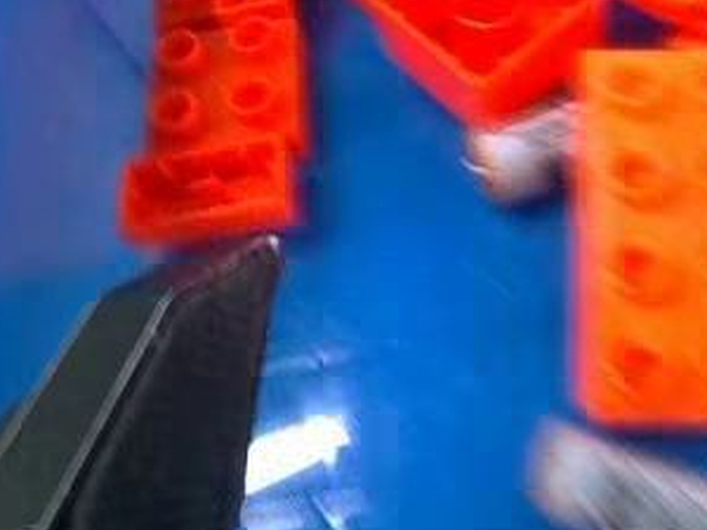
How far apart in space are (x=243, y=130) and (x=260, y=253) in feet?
0.26

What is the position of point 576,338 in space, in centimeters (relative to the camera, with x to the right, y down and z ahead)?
(3.7, 1.2, 15.2)

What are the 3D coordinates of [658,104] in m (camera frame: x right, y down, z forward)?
(0.051, -0.027, 0.150)

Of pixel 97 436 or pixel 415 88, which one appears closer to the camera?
pixel 97 436

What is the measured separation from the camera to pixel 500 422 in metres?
0.15

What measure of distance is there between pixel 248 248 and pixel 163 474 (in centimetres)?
3.0

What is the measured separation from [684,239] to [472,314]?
0.125ft

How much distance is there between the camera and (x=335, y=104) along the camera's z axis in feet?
0.61

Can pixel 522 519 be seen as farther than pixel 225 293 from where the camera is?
Yes

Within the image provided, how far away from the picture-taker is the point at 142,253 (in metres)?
0.17

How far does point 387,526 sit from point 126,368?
86 mm

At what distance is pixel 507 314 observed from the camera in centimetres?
15.7

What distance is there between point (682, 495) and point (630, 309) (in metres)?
0.03

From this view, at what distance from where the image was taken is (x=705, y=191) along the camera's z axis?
14.2 cm

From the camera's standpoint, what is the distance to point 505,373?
0.502ft

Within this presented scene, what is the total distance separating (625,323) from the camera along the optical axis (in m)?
0.14

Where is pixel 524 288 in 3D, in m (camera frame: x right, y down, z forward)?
(0.029, 0.004, 0.159)

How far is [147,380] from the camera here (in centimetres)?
7.1

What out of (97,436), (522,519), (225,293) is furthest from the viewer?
(522,519)

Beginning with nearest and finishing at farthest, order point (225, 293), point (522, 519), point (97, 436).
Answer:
point (97, 436)
point (225, 293)
point (522, 519)

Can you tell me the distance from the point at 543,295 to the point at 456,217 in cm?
2.2

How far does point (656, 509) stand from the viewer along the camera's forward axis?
12.7cm

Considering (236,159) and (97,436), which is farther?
(236,159)
